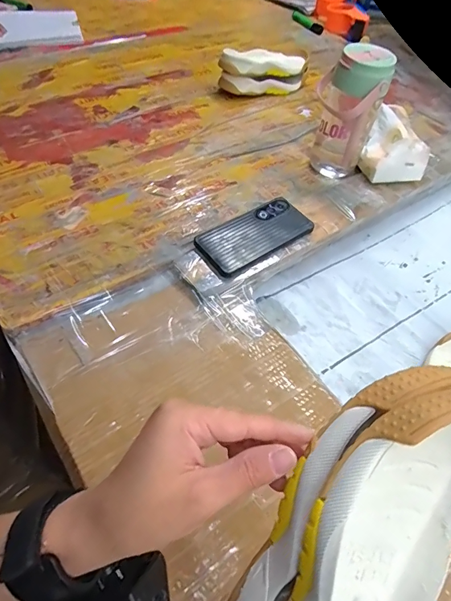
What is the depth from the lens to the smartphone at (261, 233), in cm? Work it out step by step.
Edges: (207, 260), (298, 210)
Actual size across the view: about 14.7 cm
Size in pixels = sqrt((298 - 207)^2 + (260 - 210)^2) = 104 px
Focal length: about 390 px
Depth = focal length * actual size / size in pixels = 390 * 14.7 / 104 = 55.1 cm
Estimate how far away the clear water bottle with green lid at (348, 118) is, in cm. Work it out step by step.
Edges: (371, 43), (317, 172)
Actual size across the view: about 21.9 cm
Size in pixels = sqrt((371 - 317)^2 + (172 - 43)^2) = 140 px
Depth = focal length * actual size / size in pixels = 390 * 21.9 / 140 = 61.0 cm
